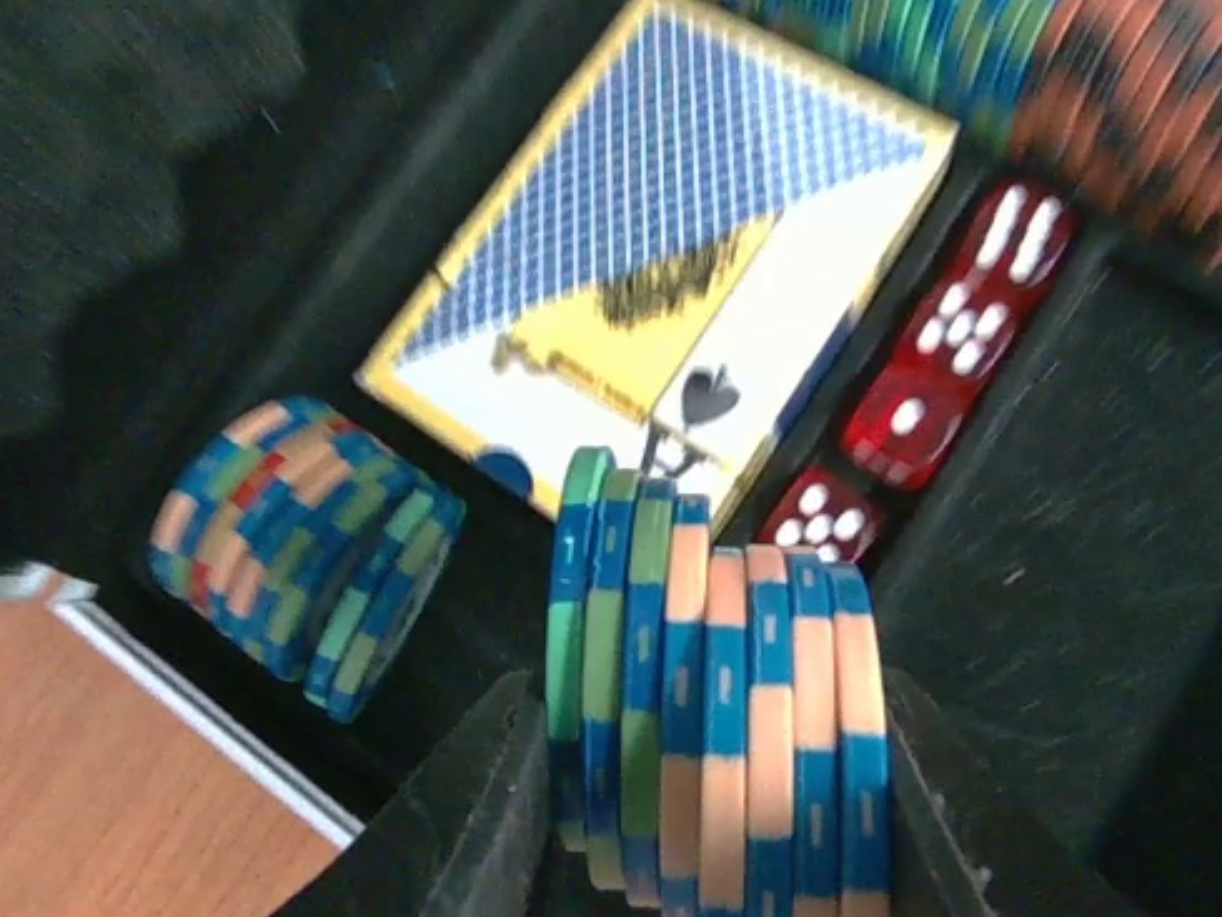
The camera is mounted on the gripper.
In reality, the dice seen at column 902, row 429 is 0.017 m wide.
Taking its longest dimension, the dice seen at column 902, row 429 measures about 0.057 m.
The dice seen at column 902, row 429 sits 0.166 m from the camera.
